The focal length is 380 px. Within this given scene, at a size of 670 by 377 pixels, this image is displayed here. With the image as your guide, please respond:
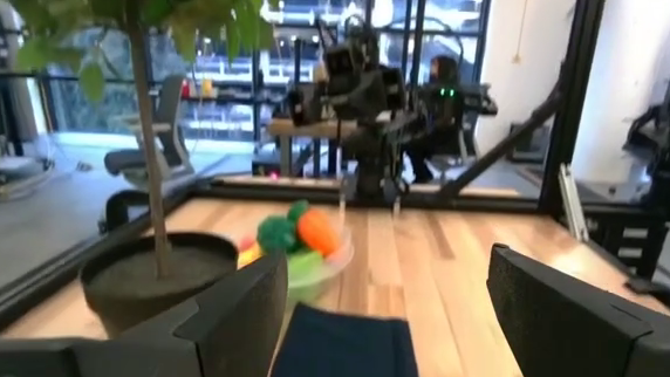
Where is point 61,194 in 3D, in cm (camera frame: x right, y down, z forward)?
(-251.8, 6.1, 355.9)

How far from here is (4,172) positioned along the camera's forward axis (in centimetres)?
369.1

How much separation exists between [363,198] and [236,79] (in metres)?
3.968

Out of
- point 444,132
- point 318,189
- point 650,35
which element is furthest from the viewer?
point 650,35

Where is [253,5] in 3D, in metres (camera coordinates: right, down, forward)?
(-0.059, -0.132, 0.279)

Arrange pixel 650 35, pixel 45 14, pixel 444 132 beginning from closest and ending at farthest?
pixel 45 14
pixel 444 132
pixel 650 35

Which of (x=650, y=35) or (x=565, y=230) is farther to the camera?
(x=650, y=35)

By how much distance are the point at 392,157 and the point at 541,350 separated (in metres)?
0.682

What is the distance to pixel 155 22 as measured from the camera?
0.281m

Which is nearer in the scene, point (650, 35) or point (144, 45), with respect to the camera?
point (144, 45)

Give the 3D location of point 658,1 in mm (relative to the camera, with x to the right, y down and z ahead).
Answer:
(3248, -1875, 3702)

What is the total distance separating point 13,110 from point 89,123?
685 millimetres

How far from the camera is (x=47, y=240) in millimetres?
2665

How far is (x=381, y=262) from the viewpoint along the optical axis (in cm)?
53.6

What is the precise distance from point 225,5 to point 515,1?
4.952 m

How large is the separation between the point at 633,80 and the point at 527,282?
510.3 cm

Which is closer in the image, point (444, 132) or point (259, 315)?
point (259, 315)

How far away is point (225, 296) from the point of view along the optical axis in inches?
2.94

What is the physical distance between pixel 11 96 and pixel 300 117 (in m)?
4.783

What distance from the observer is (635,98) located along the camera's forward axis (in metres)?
3.945

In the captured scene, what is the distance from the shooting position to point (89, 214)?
314.9cm

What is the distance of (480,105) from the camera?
2.057 metres

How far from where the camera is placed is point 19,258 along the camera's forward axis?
2.419m
